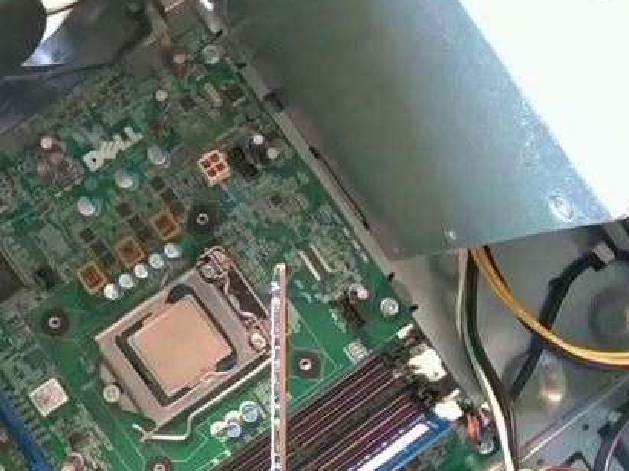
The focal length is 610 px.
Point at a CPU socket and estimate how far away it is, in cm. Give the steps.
Position in the image: (192, 341)
Opposite edges: (124, 392), (253, 294)
Apparent size = √((253 − 124)² + (392 − 294)²) = 162 px
Real size ≈ 6.7 cm
Distance = focal length × real size ÷ apparent size = 610 × 6.7 ÷ 162 = 25.2 cm
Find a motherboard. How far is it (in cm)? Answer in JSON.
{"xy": [42, 390], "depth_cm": 25.1}
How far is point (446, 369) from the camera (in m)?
0.263
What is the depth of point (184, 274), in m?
0.251
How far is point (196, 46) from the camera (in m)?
0.260
